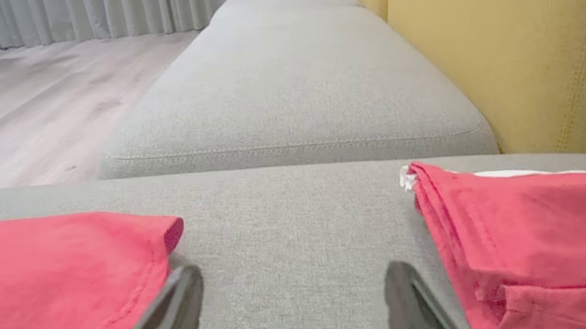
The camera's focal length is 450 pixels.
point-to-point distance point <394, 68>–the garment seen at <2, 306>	0.689 metres
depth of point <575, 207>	0.265 metres
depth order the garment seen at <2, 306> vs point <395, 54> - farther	point <395, 54>
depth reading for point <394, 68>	0.780 metres
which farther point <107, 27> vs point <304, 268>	point <107, 27>
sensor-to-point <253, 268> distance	0.276 metres
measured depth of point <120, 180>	0.439 metres
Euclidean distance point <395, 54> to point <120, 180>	0.593 metres
